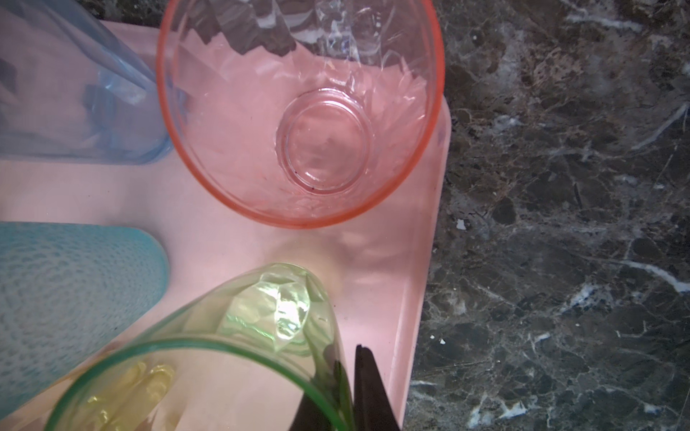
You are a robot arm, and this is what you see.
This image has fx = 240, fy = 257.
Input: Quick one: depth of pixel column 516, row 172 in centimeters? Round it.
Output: 16
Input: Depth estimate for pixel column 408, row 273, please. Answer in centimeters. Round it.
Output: 17
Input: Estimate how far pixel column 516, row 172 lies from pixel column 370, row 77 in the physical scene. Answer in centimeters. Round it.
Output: 11
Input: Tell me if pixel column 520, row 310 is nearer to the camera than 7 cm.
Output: no
